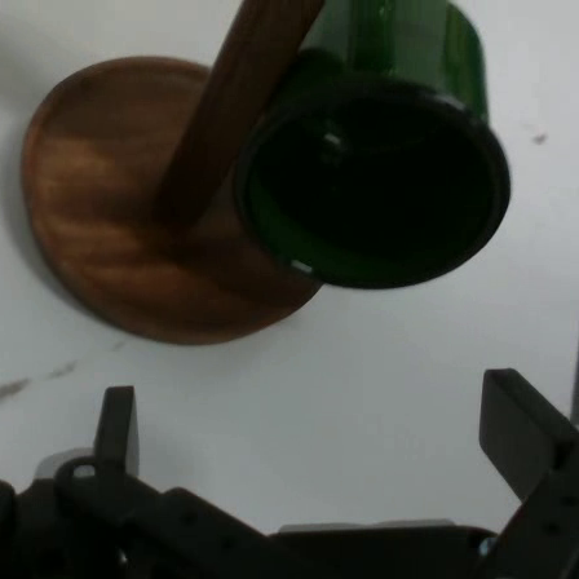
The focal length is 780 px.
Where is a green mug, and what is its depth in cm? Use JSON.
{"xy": [374, 173], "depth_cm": 32.6}
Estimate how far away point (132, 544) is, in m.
0.118
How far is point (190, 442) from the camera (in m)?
0.307
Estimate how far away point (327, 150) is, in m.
0.333
